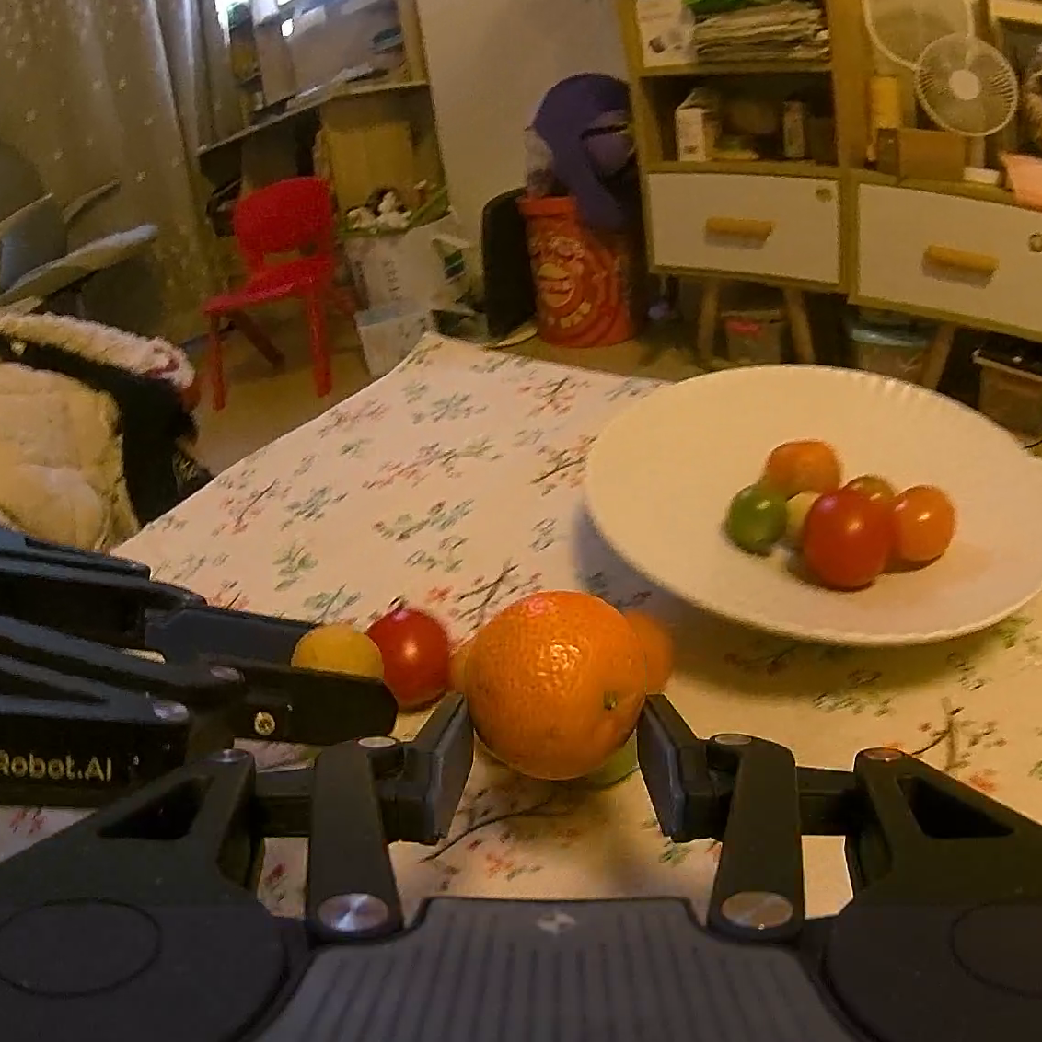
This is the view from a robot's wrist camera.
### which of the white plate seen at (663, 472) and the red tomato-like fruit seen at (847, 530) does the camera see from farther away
the white plate

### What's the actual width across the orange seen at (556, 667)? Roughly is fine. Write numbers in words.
four centimetres

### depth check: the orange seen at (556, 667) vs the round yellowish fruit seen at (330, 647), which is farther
the round yellowish fruit

